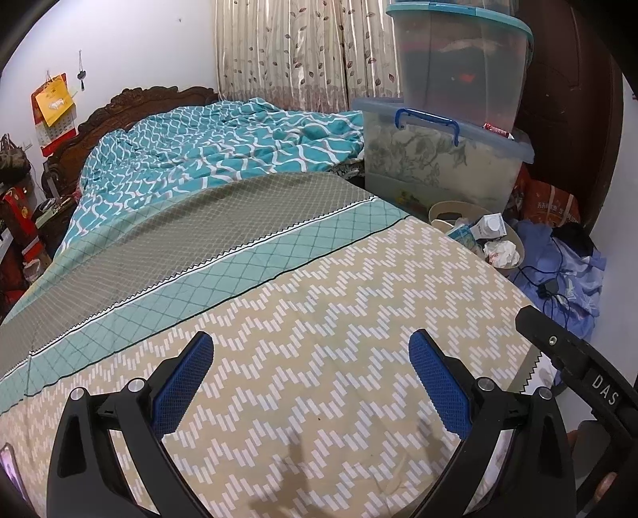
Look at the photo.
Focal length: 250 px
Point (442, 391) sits 0.074 m from the camera.
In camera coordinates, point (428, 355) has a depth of 0.090 m.
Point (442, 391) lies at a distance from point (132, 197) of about 0.954 m.
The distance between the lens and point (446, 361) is 0.080 m.
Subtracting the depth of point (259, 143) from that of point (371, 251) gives -0.465 m.
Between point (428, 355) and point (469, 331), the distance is 0.186 m.
